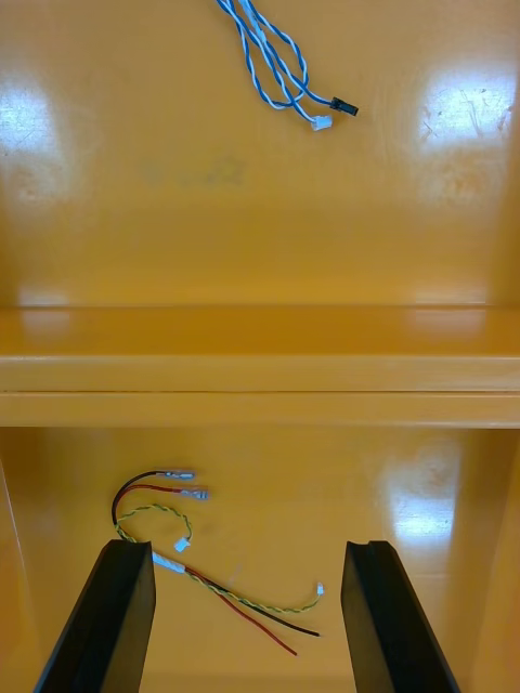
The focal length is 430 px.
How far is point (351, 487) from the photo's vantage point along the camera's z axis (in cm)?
25.2

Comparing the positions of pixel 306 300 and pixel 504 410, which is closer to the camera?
pixel 504 410

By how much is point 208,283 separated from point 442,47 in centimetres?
14.7

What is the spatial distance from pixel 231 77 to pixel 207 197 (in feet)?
0.171

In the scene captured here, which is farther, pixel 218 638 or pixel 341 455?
pixel 218 638

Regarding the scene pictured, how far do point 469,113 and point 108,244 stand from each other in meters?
0.179

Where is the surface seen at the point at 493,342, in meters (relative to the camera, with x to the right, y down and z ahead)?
(0.100, -0.001, 0.174)

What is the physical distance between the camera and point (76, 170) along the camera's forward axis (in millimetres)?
201

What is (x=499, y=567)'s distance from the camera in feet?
0.873

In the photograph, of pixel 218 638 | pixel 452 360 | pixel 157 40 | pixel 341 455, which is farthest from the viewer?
pixel 218 638

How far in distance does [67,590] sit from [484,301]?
30.9 cm

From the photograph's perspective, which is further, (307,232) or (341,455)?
(341,455)

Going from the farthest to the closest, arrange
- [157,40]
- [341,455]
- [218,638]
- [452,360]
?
[218,638] → [341,455] → [157,40] → [452,360]

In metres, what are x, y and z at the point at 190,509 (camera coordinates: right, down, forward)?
(-0.037, 0.099, 0.258)

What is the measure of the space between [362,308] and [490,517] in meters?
0.157

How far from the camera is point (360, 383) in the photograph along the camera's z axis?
0.165 metres

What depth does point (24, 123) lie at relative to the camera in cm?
19.6

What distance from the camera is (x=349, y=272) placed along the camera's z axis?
214 mm

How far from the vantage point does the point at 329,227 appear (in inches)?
8.16

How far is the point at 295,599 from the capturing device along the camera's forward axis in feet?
0.912

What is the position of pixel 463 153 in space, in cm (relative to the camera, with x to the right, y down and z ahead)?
(9.8, -8.9, 19.6)

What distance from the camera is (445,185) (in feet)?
0.656

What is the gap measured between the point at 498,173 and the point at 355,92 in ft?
0.253
